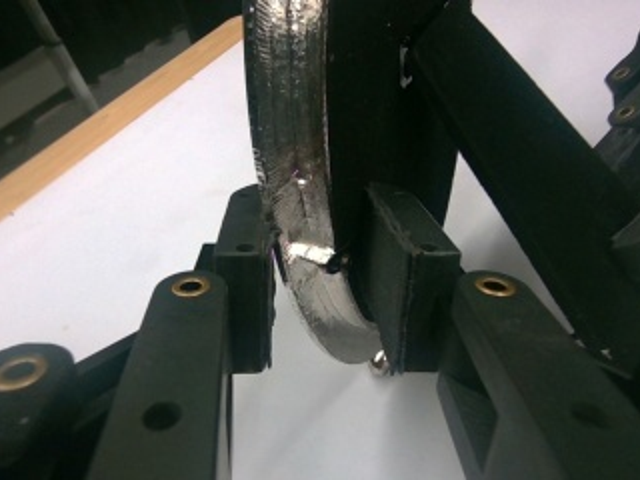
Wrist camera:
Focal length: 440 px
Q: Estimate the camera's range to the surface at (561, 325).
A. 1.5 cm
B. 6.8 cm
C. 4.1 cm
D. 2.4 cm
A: B
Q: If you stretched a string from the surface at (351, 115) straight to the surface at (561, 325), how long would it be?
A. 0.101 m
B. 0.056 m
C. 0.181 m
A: B
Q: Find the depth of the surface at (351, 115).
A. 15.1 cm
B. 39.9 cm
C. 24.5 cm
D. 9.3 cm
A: D
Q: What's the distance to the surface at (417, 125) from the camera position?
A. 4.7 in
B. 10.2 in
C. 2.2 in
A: A
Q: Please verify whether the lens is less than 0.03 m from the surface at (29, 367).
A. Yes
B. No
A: B
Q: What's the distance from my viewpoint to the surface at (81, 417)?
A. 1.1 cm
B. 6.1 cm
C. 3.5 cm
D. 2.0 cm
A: B
